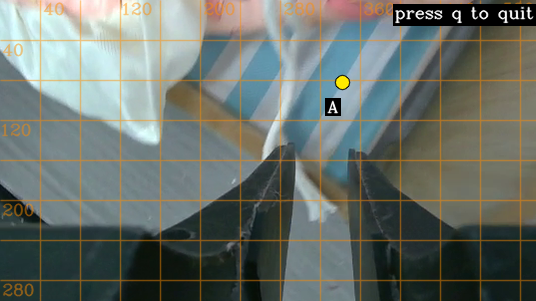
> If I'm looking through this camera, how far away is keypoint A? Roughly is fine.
Roughly 28 cm.
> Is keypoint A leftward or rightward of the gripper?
Right.
